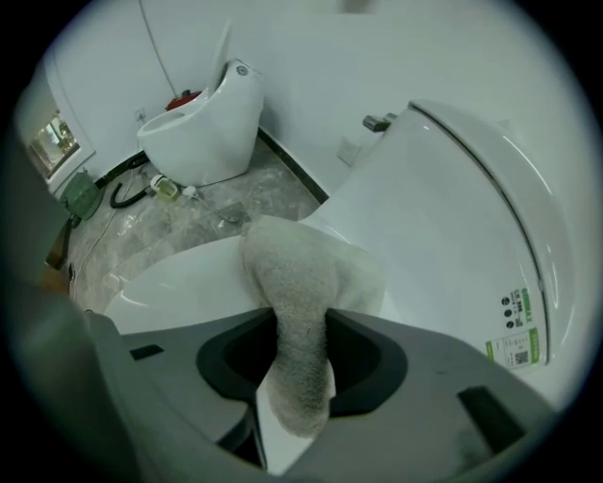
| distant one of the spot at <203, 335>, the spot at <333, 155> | spot at <333, 155> |
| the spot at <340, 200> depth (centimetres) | 24.0 |
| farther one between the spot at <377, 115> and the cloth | spot at <377, 115> |
